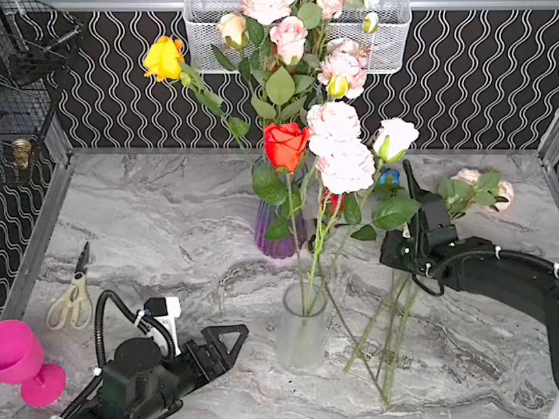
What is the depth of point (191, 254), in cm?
104.7
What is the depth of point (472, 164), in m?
1.203
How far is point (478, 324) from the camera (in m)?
0.947
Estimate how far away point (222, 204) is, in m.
1.124
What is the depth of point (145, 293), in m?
0.989
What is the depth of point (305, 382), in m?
0.880
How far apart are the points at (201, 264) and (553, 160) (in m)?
0.888
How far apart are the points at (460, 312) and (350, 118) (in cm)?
51.7
